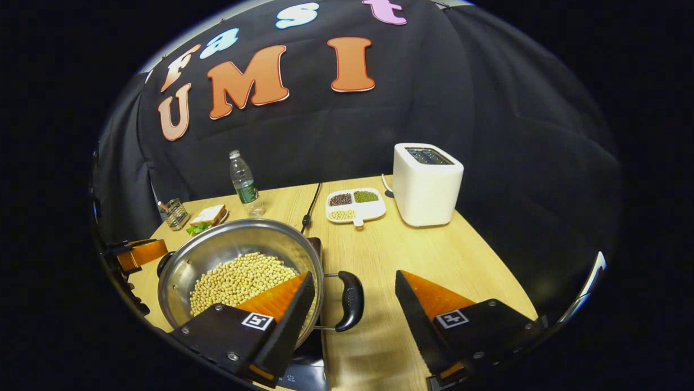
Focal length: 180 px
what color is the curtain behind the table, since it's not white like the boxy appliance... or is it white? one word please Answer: black
What's the range from the camera to the wooden table at (469, 255)? Answer: Close to 27.6 cm.
Give me the range from the camera to the pot at (216, 250). Answer: About 25.4 cm.
Distance, the white toaster at (427, 185) to the point at (418, 292)? Answer: Estimated: 25.7 cm.
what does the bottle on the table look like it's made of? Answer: clear plastic
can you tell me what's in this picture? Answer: a fisheye view of a gripper over a wooden table with a metal pot of pale yellow beans, a plastic bottle, a divided white dish, a sandwich and a white boxy appliance, with colorful letters on a dark curtain behind.
need distance the point at (295, 116) to the pot at (216, 250) Answer: Close to 56.0 cm.
